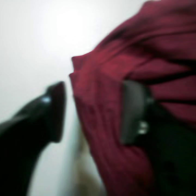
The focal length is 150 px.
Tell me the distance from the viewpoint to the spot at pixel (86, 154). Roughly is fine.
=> roughly 6 inches
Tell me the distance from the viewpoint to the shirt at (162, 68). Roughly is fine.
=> roughly 5 inches
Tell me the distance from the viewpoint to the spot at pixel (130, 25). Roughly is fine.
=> roughly 5 inches
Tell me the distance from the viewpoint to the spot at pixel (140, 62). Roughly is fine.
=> roughly 5 inches
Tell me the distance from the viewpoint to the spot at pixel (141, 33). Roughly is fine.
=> roughly 5 inches
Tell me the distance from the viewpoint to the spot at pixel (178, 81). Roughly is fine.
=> roughly 5 inches
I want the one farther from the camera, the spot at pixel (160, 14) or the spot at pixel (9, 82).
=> the spot at pixel (9, 82)
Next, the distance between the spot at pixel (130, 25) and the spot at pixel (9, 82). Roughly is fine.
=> roughly 5 inches
